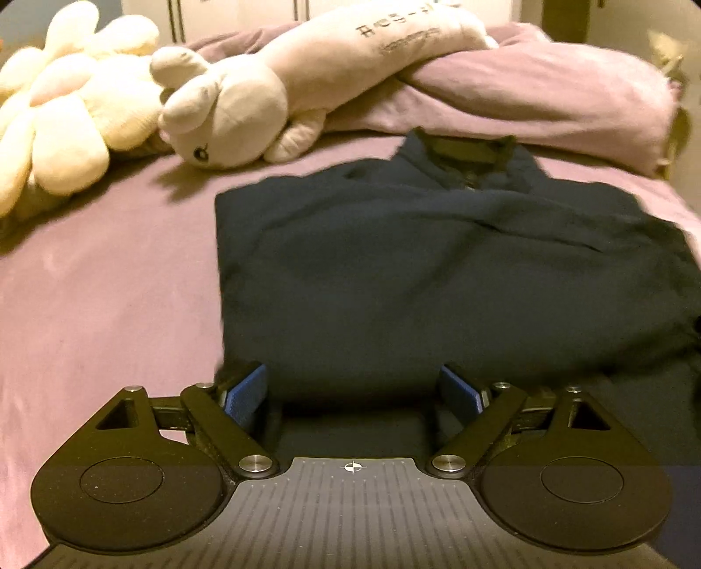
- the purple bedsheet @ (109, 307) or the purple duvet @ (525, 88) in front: the purple bedsheet
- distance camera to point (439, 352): 166 mm
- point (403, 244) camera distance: 209 mm
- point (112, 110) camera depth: 385 mm
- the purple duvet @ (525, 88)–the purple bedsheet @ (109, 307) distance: 632 mm
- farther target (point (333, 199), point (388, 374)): point (333, 199)
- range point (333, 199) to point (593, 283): 208 mm
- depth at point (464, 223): 221 mm
